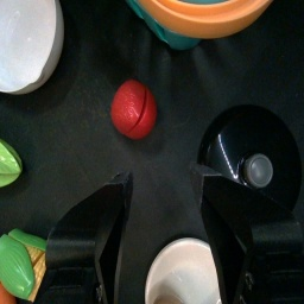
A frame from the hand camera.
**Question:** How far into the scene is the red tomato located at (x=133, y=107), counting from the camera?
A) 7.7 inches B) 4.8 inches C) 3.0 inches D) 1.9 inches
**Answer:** A

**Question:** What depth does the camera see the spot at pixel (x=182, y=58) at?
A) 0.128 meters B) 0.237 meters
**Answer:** B

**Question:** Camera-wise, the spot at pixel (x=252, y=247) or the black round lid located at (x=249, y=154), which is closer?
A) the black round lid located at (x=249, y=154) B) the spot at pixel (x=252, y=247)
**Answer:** B

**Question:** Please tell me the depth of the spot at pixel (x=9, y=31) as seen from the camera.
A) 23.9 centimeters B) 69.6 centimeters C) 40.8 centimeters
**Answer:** A

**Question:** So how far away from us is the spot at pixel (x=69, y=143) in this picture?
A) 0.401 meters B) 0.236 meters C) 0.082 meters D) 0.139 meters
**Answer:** B

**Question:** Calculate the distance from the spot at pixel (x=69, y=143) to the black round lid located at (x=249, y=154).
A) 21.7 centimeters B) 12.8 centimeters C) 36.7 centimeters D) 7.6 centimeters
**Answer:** A

